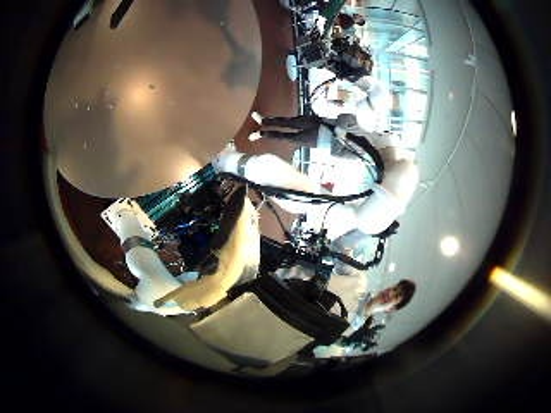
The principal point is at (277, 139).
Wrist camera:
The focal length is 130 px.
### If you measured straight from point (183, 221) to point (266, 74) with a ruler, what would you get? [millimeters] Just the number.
1986

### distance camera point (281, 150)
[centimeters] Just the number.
264.5

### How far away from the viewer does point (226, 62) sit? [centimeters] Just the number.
40.4

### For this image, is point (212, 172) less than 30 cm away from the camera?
no

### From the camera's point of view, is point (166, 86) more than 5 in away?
yes

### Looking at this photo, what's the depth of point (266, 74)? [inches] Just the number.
73.2

